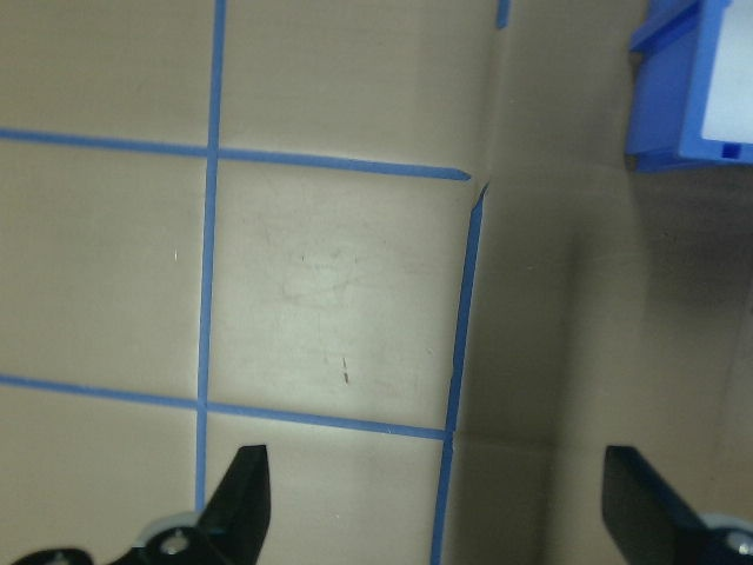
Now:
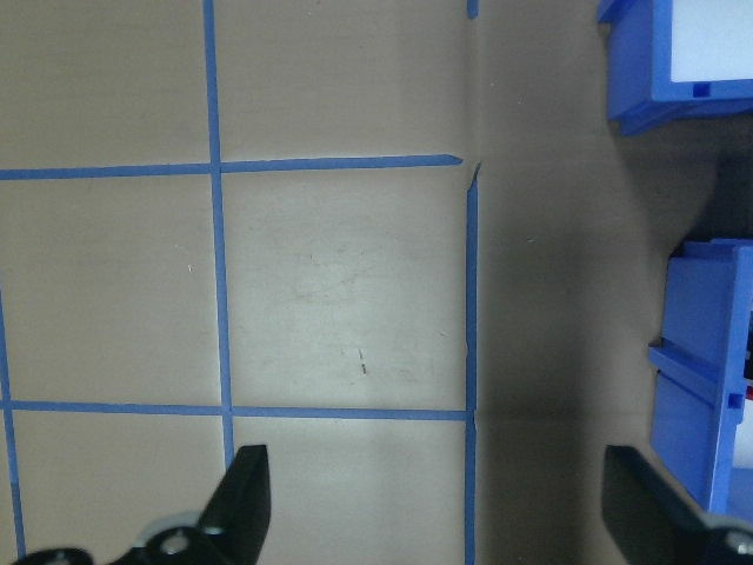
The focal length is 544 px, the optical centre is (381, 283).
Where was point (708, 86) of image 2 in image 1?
[739, 148]
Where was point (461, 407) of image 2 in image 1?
[441, 426]
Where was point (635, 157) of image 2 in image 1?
[648, 195]
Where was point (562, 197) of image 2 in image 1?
[569, 227]
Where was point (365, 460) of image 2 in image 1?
[337, 468]
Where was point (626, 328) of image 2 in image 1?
[615, 366]
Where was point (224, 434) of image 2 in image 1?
[197, 430]
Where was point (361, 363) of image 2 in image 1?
[344, 372]
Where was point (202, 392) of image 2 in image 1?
[178, 384]
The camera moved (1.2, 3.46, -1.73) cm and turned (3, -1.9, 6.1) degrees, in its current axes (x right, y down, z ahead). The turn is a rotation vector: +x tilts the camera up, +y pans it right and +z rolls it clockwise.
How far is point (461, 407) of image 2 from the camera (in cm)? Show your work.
In image 1: (441, 426)
Lens distortion: small
With the camera's turn undone = (441, 426) rotated by (-3, 1.9, -6.1) degrees = (477, 449)
Disparity in y = 449 - 407 = 42 px
Pixels from centre = 449 - 283 = 166 px
Depth = (focal length * move down - pixels from centre * move ahead) / disparity = (544 * 3.46 - 166 * (-1.73)) / 42 = (1882.24 - (-287.18)) / 42 = 2169.42 / 42 = 51.7 cm
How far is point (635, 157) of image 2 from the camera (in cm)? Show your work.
In image 1: (648, 195)
Lens distortion: small
With the camera's turn undone = (648, 195) rotated by (-3, 1.9, -6.1) degrees = (659, 194)
Disparity in y = 194 - 157 = 37 px
Pixels from centre = 194 - 283 = -89 px
Depth = (focal length * move down - pixels from centre * move ahead) / disparity = (544 * 3.46 - (-89) * (-1.73)) / 37 = (1882.24 - 153.97) / 37 = 1728.27 / 37 = 46.7 cm
